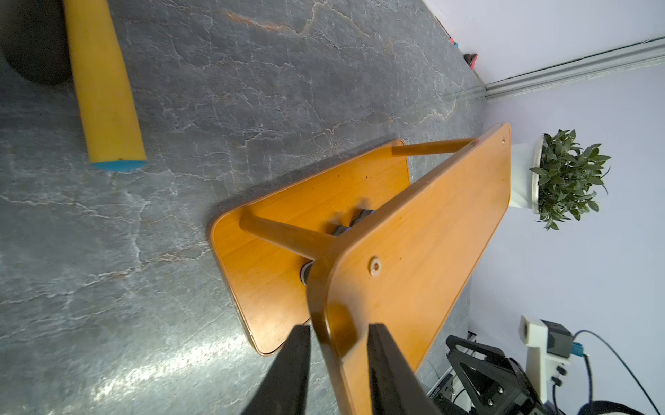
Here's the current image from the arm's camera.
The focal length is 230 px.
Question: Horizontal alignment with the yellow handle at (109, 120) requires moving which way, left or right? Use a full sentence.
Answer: To bring the tool in line with the yellow handle at (109, 120), nudge it left.

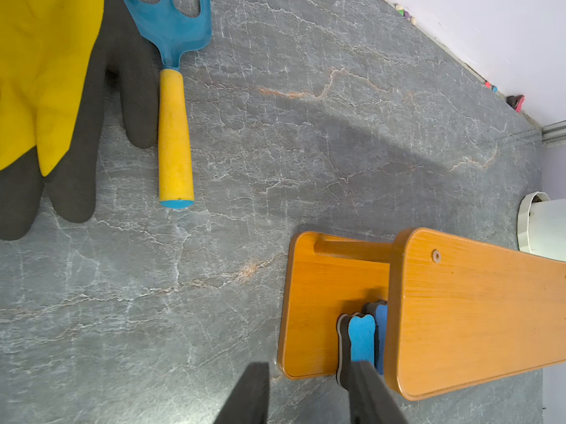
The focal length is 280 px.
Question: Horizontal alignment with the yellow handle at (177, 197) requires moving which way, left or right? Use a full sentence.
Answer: To bring the tool in line with the yellow handle at (177, 197), nudge it left.

